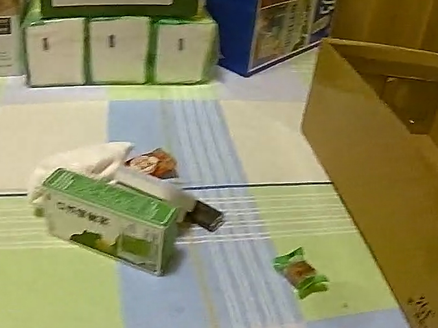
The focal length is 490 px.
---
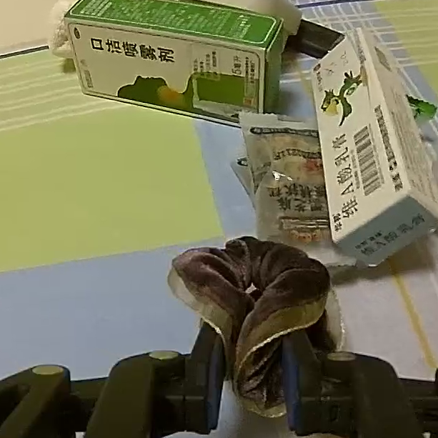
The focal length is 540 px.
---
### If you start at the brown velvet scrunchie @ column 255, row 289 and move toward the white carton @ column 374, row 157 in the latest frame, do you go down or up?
Up

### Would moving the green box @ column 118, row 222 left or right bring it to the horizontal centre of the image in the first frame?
Right

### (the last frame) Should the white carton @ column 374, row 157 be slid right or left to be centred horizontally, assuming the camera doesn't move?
Left

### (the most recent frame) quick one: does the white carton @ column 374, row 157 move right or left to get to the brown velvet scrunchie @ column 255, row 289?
Left

